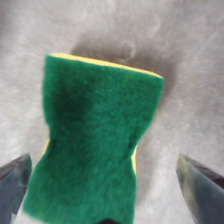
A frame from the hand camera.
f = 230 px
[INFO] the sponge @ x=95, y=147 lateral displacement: left 0.5 centimeters
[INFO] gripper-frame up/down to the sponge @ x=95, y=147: up 0.8 centimeters
